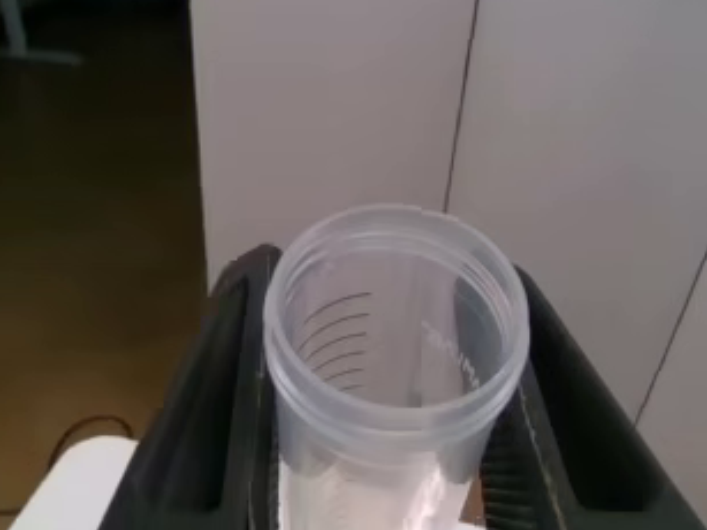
The depth of point column 673, row 222 is 114.2 centimeters.
Along the camera's viewing axis, point column 510, row 164 is 117.0 centimeters out.
Point column 662, row 282 appears at a camera distance of 119.9 centimeters.
The direct distance between point column 90, row 5 and point column 14, row 342 works out to 246.5 centimeters.
In this photo, of point column 318, row 42 and point column 14, row 342, the one closer to the camera is point column 318, row 42.
